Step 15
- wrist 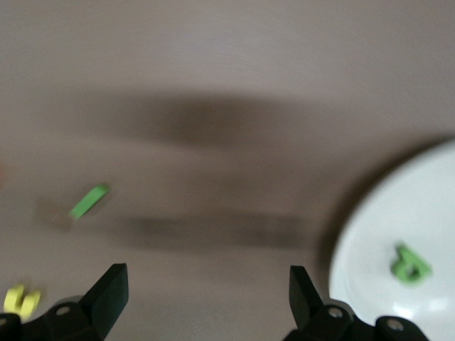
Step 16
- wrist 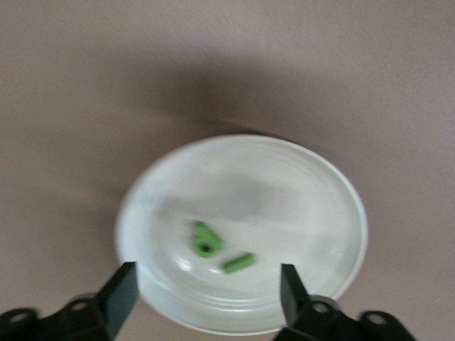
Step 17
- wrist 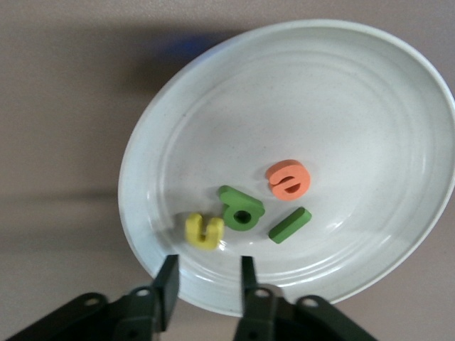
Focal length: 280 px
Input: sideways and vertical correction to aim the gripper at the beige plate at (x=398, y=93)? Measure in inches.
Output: 4.1 right, then 4.1 up
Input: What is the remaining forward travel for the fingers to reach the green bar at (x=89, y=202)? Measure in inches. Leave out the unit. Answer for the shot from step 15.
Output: 1.7
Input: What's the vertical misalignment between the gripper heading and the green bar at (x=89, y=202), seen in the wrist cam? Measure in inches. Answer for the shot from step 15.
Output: 1.3 up
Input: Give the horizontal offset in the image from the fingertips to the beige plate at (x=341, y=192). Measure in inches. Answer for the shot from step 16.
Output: 3.8 right
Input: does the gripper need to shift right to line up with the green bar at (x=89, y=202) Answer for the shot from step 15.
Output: no
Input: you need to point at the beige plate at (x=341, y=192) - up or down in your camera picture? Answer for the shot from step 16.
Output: up
